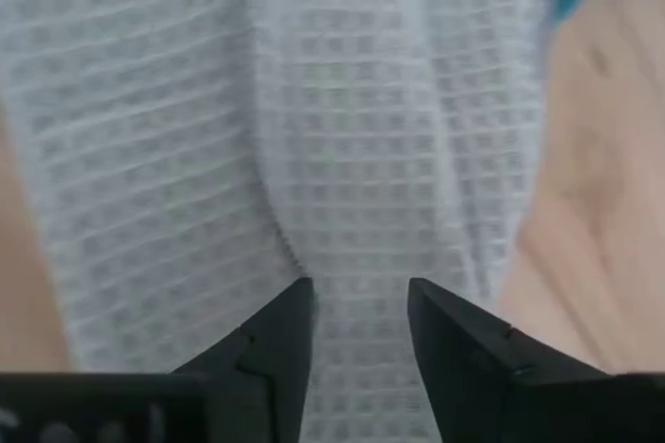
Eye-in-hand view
The along-axis distance from the fingertips to the cloth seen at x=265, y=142 works out to 0.9 inches.
Measured in the wrist cam image, the cloth's vertical distance from the end effector's aim line is 1.5 inches up.
Compared with the fingertips, the cloth sits off to the side by 1.1 inches to the left.
